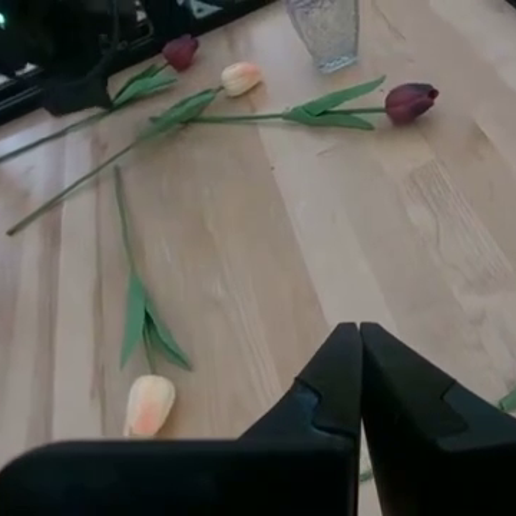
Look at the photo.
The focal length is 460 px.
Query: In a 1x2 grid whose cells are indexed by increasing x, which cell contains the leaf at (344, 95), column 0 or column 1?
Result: Column 1.
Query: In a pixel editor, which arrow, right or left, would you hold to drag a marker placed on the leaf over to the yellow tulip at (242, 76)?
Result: Left.
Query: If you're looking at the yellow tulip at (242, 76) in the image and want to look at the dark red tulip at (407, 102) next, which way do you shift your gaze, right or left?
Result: Right.
